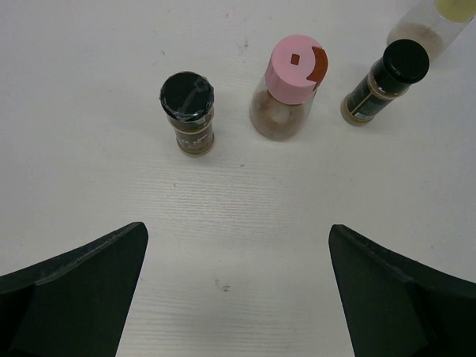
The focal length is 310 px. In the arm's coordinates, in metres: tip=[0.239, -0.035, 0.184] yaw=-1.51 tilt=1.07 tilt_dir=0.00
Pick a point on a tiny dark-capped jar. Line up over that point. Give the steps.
Tiny dark-capped jar: pixel (402, 66)
Going straight down, the gripper lands at: (226, 241)
Offset right in the image ~ 0.141 m
Offset up in the image ~ 0.141 m
Image right, in the arm's axes = (cos(yaw), sin(yaw)) = (cos(-1.51), sin(-1.51)) = (0.061, -0.998)
Image up, in the arm's axes = (-sin(yaw), cos(yaw)) = (0.998, 0.061)
Move = offset right * image right + offset up * image up = 0.141 * (0.061, -0.998) + 0.141 * (0.998, 0.061) = (0.149, -0.132) m
Goal = tip + move = (0.239, -0.035) + (0.149, -0.132) = (0.388, -0.167) m
Length of the move = sqrt(0.149**2 + (-0.132)**2) = 0.199 m
Lined up before the move (within 0.02 m)? 0.199 >= 0.02, so no
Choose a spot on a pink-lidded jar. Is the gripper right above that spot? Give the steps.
Pink-lidded jar: pixel (281, 104)
Going straight down, the gripper lands at: (226, 241)
Offset right in the image ~ 0.044 m
Offset up in the image ~ 0.119 m
Image right, in the arm's axes = (cos(yaw), sin(yaw)) = (cos(-1.51), sin(-1.51)) = (0.061, -0.998)
Image up, in the arm's axes = (-sin(yaw), cos(yaw)) = (0.998, 0.061)
Move = offset right * image right + offset up * image up = 0.044 * (0.061, -0.998) + 0.119 * (0.998, 0.061) = (0.121, -0.037) m
Goal = tip + move = (0.239, -0.035) + (0.121, -0.037) = (0.360, -0.072) m
Length of the move = sqrt(0.121**2 + (-0.037)**2) = 0.127 m
Lined up (within 0.02 m)? 0.127 >= 0.02, so no
